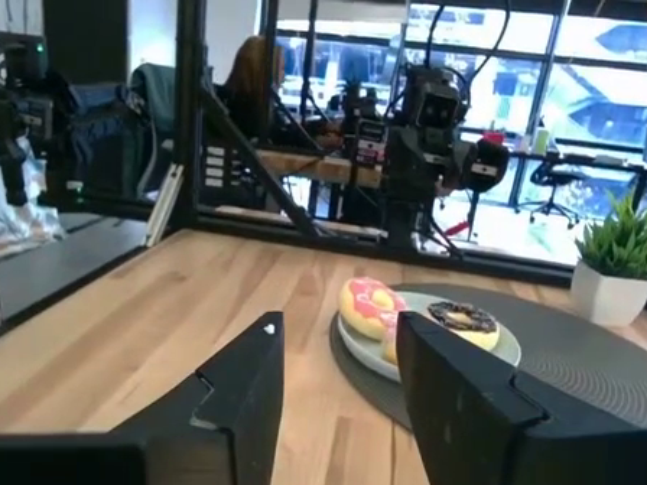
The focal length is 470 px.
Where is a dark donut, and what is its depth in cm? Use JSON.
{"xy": [483, 324], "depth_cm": 48.7}
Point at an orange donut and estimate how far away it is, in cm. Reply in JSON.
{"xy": [373, 303], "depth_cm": 48.4}
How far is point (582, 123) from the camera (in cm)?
411.5
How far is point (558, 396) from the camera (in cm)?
6.6
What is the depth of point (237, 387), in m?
0.069
